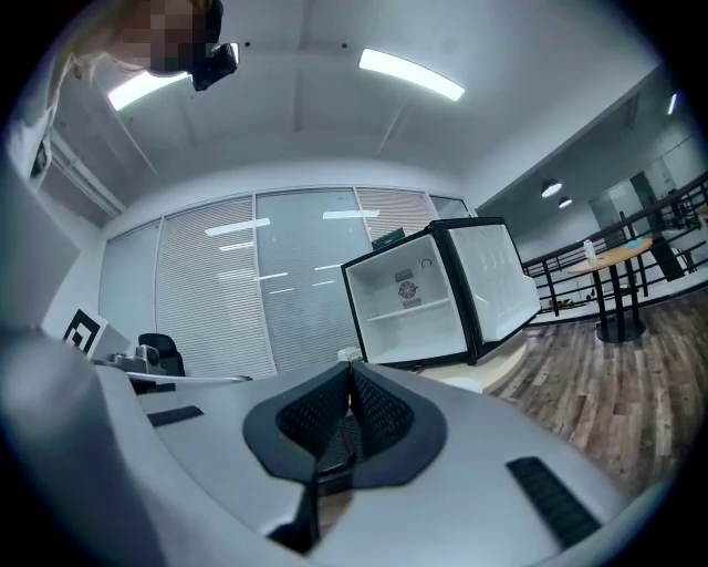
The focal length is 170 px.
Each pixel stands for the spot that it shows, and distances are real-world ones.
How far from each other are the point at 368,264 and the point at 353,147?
7.612ft

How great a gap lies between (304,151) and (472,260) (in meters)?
2.37

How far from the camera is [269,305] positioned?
129.0cm

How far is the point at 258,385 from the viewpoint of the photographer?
6.3 centimetres

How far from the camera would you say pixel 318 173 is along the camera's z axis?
178.4 cm

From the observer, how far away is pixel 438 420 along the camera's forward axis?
1.79 inches

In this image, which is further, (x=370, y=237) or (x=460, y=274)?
(x=370, y=237)

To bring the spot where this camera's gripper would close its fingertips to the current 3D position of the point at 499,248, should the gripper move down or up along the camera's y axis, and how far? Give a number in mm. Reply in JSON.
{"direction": "up", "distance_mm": 182}

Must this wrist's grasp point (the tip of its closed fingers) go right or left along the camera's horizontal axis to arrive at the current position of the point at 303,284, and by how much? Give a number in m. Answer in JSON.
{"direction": "left", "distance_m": 0.428}

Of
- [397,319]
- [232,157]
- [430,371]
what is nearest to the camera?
[430,371]

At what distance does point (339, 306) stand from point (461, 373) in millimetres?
1118

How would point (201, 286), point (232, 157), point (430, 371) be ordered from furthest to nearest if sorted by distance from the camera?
1. point (232, 157)
2. point (201, 286)
3. point (430, 371)

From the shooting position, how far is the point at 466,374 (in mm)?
409

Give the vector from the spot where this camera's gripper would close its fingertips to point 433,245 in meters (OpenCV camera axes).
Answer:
(0.292, -0.182, 0.457)

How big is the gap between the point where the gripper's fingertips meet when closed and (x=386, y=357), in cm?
63.6

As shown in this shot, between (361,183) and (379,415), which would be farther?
(361,183)

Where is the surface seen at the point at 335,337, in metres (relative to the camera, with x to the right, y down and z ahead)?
(-0.153, 0.472, 1.364)

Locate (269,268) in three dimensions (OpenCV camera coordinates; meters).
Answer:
(-0.737, -0.110, 1.368)

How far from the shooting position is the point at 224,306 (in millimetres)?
1181

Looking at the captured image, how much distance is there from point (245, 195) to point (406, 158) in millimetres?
2452

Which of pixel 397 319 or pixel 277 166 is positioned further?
pixel 277 166

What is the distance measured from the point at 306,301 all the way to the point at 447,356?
113.8 cm

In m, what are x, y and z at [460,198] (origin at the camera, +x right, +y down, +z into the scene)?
(1.882, -1.452, 2.486)

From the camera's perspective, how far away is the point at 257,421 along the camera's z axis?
0.133ft

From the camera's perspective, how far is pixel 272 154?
5.561ft

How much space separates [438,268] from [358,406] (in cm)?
75.4

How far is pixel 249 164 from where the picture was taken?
158.0 cm
